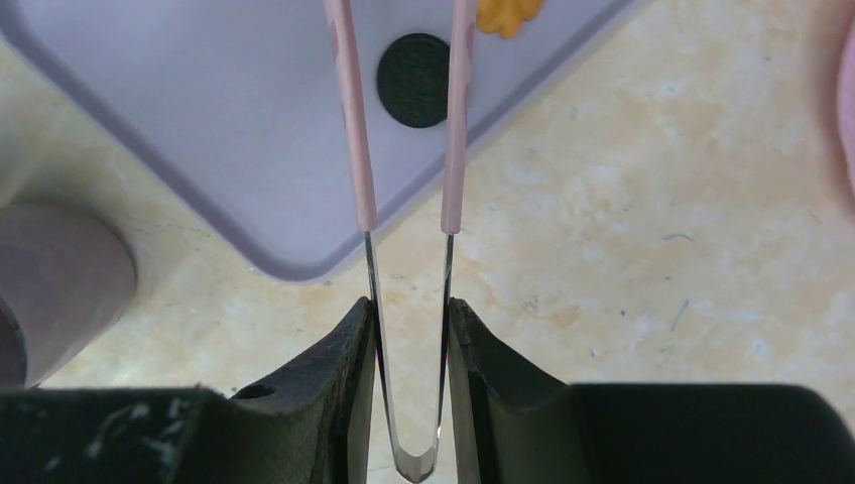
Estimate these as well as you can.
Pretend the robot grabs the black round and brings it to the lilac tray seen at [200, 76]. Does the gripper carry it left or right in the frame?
left
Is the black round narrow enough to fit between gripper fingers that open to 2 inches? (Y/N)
Y
